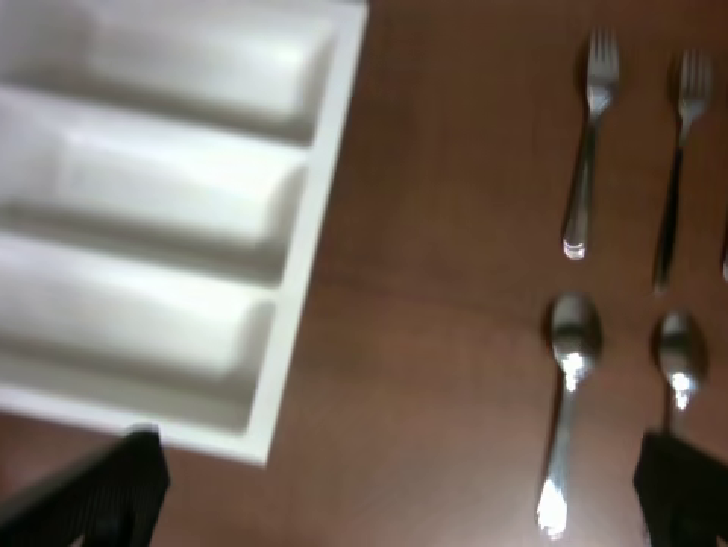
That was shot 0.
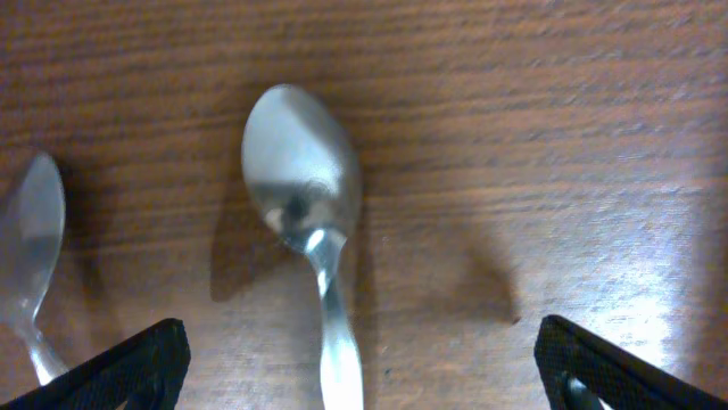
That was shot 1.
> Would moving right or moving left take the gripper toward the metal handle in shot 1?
left
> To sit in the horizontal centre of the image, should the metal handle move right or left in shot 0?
left
